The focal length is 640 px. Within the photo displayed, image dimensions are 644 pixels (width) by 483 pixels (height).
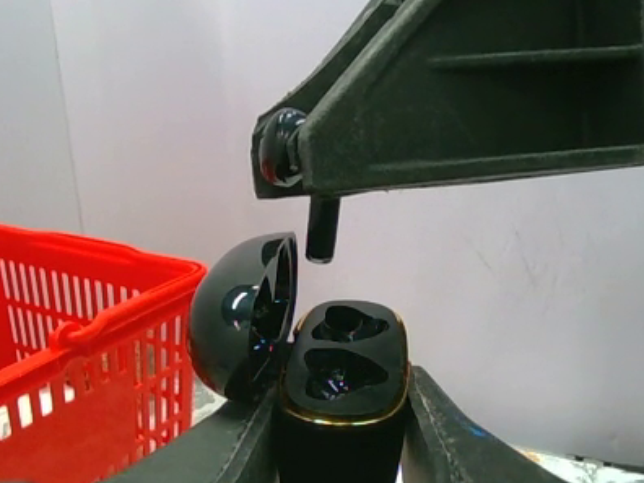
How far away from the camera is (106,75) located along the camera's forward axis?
80.0cm

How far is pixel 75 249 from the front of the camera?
0.611m

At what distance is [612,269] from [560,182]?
10.3 centimetres

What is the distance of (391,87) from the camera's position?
0.129 m

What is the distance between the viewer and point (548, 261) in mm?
653

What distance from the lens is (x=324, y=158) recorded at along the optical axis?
123mm

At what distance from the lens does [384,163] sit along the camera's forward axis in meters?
0.128

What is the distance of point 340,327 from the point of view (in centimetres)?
13.8

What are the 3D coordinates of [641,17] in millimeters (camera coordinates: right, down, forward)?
(68, -48, 137)

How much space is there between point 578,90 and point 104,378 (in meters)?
0.406

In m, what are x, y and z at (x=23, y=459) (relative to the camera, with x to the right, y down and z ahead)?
(-0.195, 0.143, 0.413)

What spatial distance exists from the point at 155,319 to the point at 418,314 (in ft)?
1.123

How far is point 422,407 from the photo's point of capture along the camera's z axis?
0.108 meters

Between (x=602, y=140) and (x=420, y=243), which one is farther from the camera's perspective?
(x=420, y=243)

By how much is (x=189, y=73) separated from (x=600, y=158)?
0.675 metres

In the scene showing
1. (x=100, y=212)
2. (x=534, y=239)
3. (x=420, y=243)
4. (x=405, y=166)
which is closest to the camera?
(x=405, y=166)

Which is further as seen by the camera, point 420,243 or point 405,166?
point 420,243

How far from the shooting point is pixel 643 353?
0.642 m

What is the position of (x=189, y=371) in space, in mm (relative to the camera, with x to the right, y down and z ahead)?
(-115, 113, 552)

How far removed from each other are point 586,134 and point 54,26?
80.3 centimetres

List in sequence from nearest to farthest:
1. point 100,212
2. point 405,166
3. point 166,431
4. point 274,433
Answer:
point 274,433, point 405,166, point 166,431, point 100,212

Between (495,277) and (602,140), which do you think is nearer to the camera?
(602,140)
